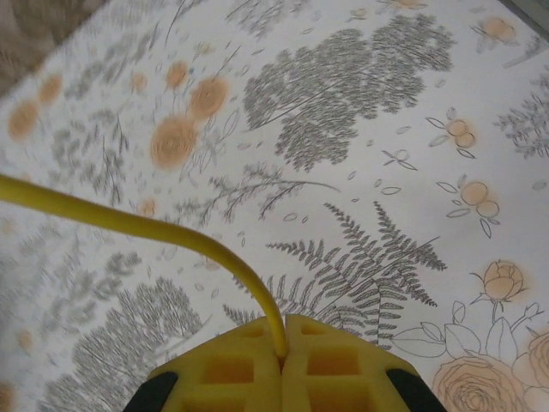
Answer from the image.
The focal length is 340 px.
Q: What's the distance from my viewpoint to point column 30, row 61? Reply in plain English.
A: Maybe 12.4 inches.
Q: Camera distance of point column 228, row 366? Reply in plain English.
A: Point column 228, row 366 sits about 2.8 inches away.
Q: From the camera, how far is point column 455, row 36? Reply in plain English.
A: Its depth is about 7.5 inches.
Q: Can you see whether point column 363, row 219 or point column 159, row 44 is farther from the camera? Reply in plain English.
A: That would be point column 159, row 44.
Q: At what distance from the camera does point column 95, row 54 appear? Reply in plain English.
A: It's about 11.7 inches away.
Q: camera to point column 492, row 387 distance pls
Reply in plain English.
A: 6.0 inches, roughly.
